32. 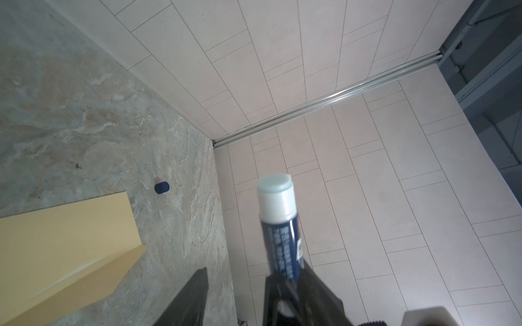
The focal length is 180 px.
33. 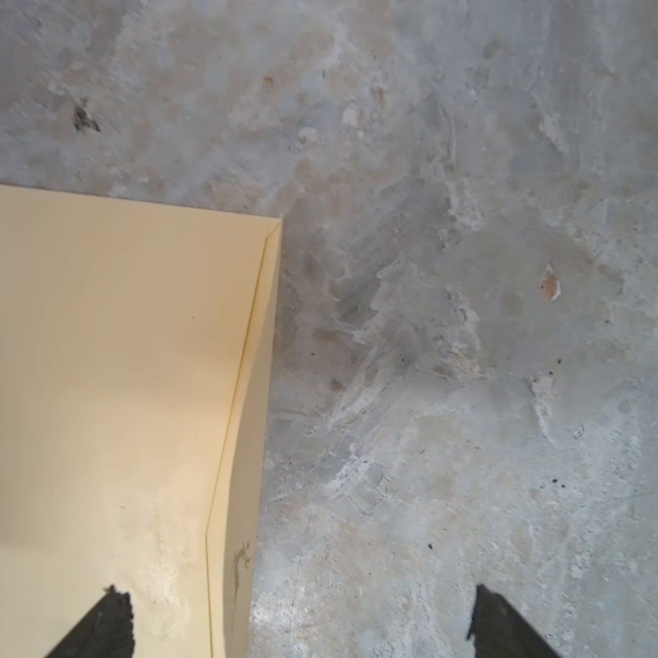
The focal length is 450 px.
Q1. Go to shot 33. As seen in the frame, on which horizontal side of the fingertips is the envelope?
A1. Left

